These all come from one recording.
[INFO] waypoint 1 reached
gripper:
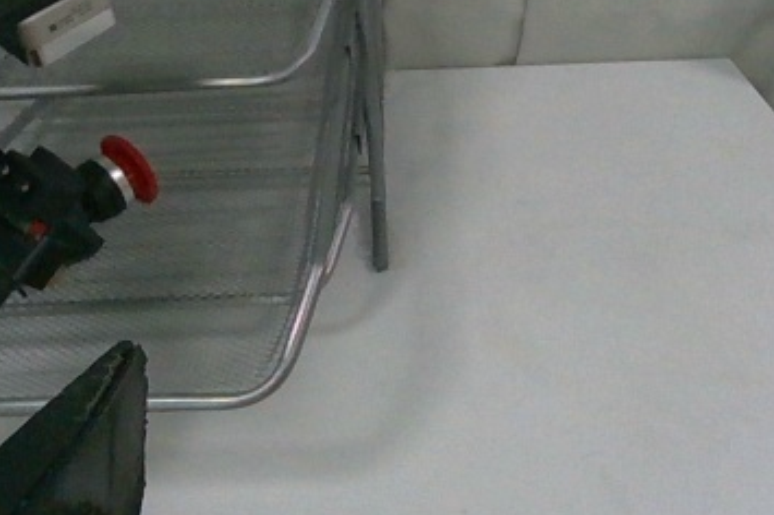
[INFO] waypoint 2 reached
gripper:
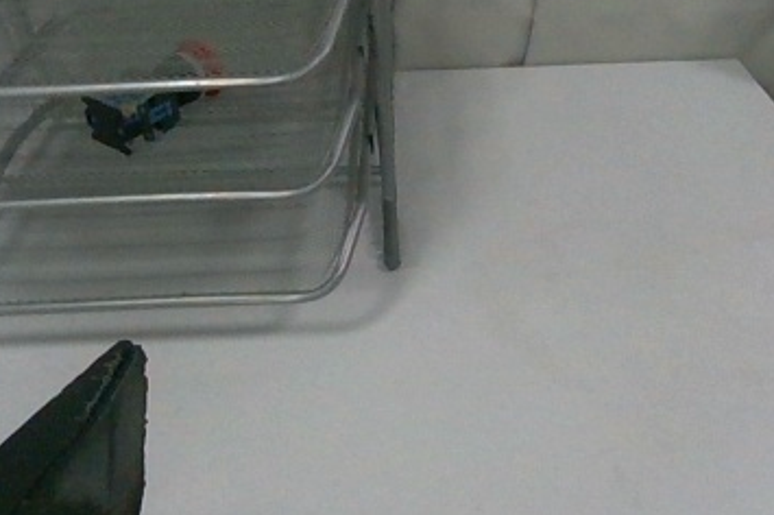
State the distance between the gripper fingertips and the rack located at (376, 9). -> It measures 43.5 centimetres.
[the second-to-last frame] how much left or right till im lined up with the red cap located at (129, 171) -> 12.3 centimetres left.
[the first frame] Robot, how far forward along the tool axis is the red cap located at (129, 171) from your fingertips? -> 24.2 centimetres from the fingertips.
